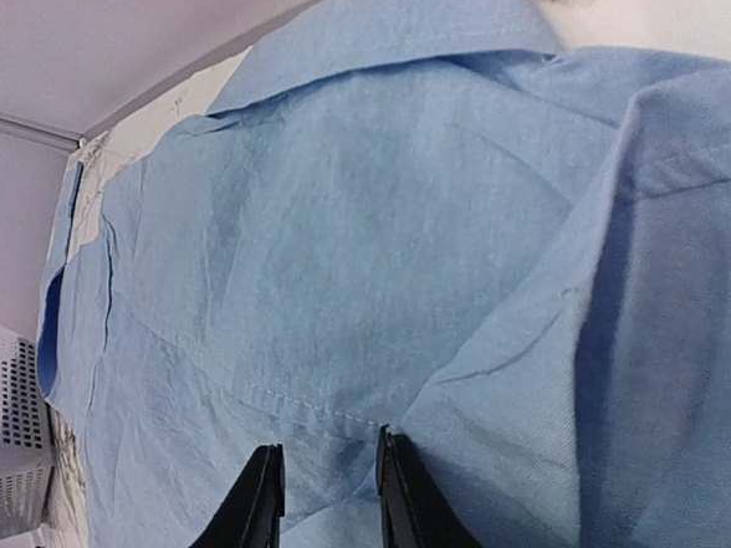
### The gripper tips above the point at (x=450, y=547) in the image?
yes

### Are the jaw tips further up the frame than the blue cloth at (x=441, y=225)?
no

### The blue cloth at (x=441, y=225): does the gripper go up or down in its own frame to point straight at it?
up

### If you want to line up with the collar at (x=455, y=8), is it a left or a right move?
right

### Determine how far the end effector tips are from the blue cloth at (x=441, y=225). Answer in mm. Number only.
63

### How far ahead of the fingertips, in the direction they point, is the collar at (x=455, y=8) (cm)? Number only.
5.6

